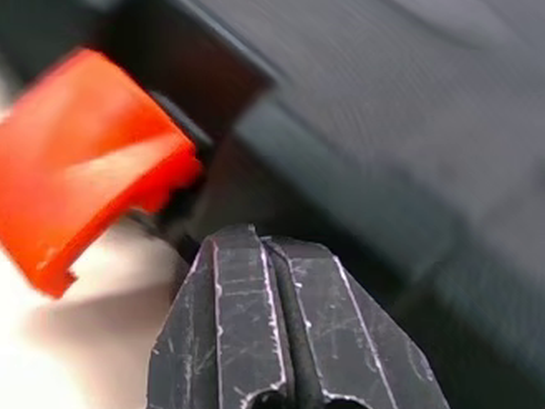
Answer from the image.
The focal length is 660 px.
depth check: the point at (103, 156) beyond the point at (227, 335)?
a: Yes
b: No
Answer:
a
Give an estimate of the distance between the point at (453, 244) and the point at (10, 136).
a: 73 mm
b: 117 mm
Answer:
a
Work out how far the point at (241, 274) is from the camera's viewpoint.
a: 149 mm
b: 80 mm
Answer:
b
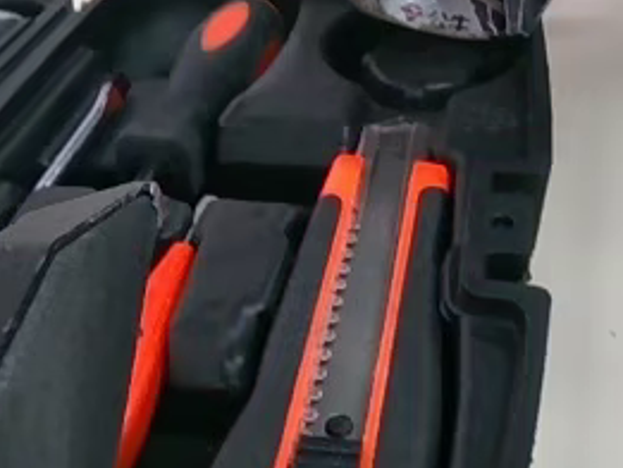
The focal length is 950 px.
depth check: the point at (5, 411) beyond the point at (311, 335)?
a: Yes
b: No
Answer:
b
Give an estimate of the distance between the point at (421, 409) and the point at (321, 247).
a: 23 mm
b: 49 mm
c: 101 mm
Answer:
b
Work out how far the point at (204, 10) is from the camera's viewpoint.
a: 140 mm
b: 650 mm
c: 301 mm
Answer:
c
